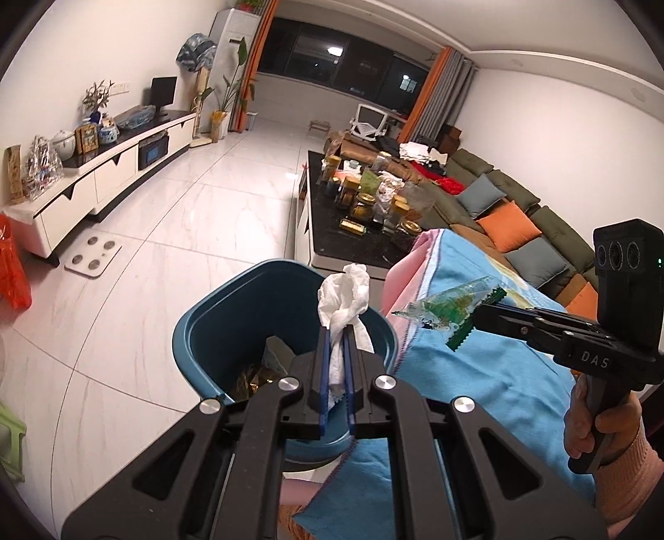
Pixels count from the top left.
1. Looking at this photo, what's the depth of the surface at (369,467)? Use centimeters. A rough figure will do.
That's 12 cm.
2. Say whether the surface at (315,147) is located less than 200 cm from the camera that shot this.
no
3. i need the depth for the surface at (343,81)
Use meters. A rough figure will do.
3.61 m or so.
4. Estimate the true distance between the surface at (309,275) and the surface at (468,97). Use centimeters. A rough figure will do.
My estimate is 408 cm.
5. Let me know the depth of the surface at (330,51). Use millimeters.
Approximately 3193 mm.
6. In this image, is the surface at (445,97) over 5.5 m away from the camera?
no
